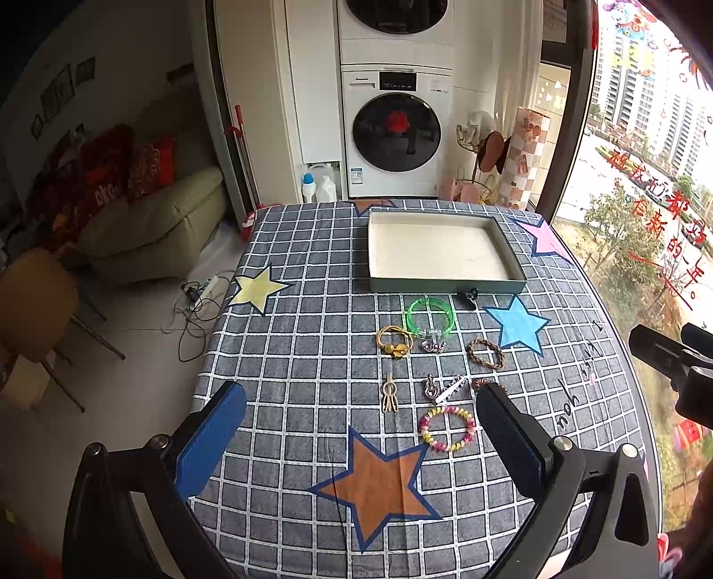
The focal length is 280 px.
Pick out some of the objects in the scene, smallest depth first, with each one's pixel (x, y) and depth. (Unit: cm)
- colorful beaded bracelet: [424, 423]; 31.8 cm
- silver hair clip: [456, 384]; 34.9 cm
- yellow bracelet: [399, 351]; 38.8 cm
- green bracelet: [434, 341]; 40.1 cm
- open rectangular box: [409, 251]; 52.7 cm
- beige sofa: [163, 233]; 94.5 cm
- white washing machine: [397, 120]; 123.3 cm

